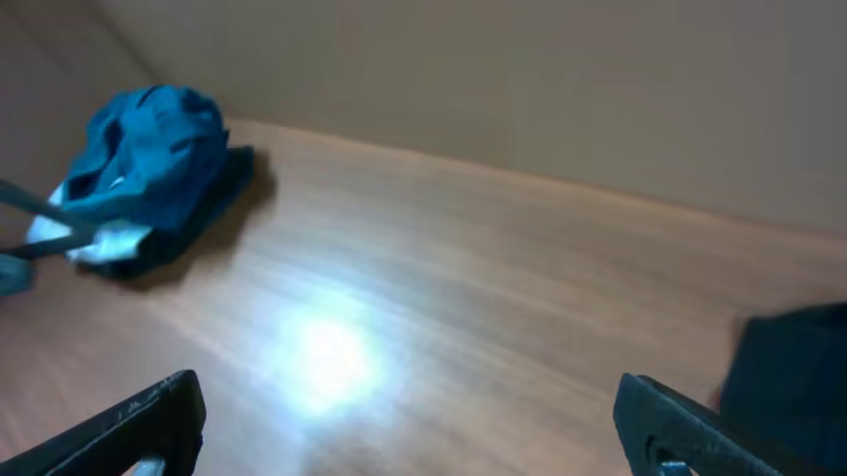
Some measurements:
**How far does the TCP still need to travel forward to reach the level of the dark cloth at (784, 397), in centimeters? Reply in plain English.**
Moving straight along its axis, the tool tip reaches the level of the dark cloth at (784, 397) after 18.1 cm.

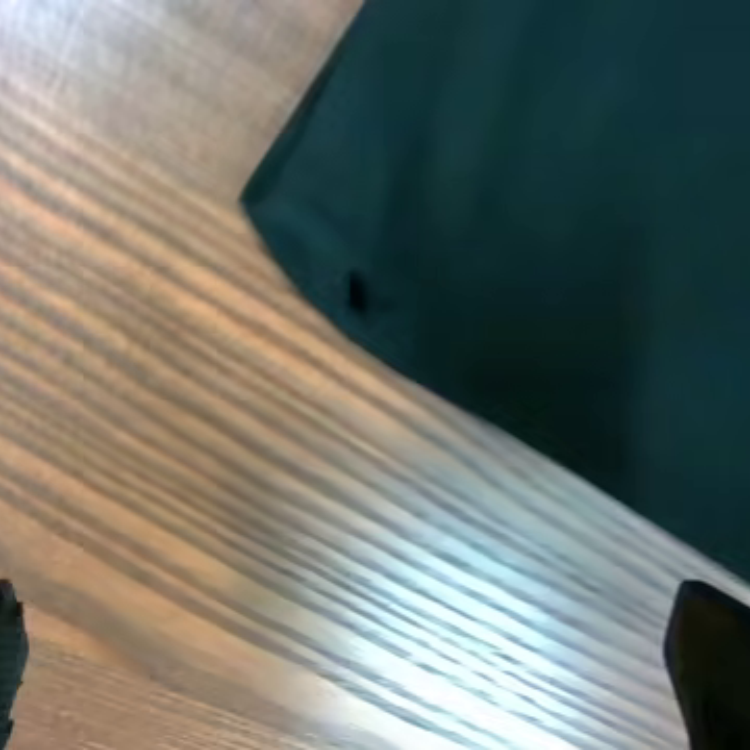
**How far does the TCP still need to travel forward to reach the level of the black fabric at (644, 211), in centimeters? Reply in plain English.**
Moving straight along its axis, the tool tip reaches the level of the black fabric after 11.1 cm.

